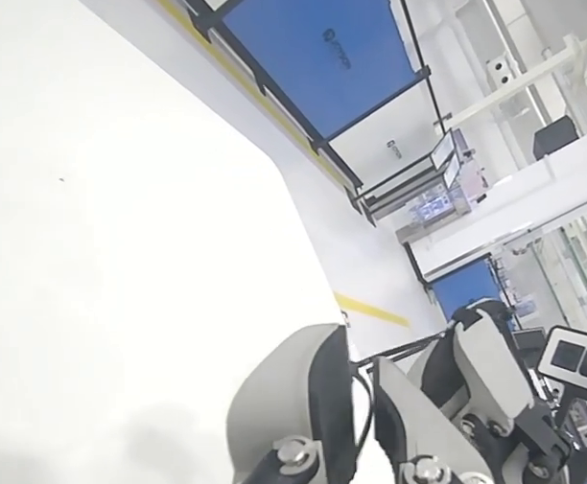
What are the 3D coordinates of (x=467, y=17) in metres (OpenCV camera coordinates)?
(1.728, -2.155, 4.756)

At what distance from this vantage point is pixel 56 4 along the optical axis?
453mm

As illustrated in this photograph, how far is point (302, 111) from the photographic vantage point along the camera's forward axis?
2.994m

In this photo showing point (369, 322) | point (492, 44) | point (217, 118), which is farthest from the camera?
point (492, 44)

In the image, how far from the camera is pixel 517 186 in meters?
3.291

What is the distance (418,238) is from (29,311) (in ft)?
12.473

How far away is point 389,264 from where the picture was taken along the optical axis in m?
3.565

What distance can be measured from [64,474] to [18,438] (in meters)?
0.028

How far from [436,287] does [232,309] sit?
4.088 meters

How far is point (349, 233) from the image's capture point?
2978 mm

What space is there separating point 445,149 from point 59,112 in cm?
320.3

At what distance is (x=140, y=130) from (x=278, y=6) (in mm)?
2212

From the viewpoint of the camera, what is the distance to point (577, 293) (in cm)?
430.7

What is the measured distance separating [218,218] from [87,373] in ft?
0.853

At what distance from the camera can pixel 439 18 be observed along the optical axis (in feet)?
15.703

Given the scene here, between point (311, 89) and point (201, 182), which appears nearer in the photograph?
point (201, 182)

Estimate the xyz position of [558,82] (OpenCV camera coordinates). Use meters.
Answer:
(2.588, -1.551, 4.444)

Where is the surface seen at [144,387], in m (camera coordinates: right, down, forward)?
(-0.098, 0.095, 0.288)

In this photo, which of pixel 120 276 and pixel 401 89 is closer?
pixel 120 276

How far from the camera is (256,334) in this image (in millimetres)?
435

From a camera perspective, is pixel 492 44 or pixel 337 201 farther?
pixel 492 44

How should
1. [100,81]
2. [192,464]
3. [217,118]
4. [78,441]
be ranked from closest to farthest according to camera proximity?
[78,441], [192,464], [100,81], [217,118]

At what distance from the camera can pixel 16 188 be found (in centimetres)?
30.6
